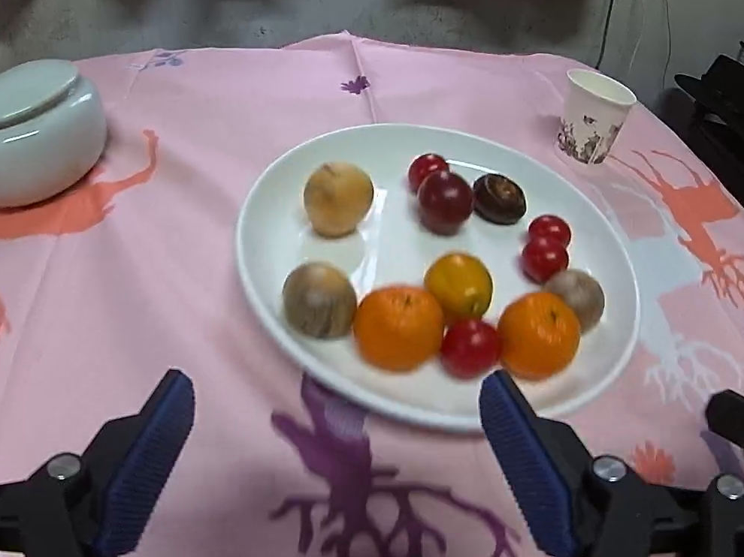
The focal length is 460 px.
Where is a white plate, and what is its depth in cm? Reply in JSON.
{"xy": [387, 248], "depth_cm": 29.8}
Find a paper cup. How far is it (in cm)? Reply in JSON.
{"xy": [600, 103], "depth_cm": 34.1}
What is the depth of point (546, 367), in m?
0.213
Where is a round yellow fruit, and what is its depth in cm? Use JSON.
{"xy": [458, 279], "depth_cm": 23.5}
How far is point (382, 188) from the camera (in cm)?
33.7
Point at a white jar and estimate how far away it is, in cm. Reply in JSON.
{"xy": [32, 127], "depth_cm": 27.3}
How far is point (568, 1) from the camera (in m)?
0.897
